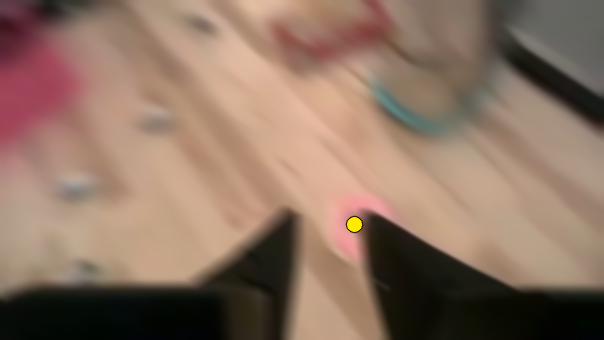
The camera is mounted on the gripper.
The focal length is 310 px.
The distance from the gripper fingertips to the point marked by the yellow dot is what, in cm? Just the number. 26.1
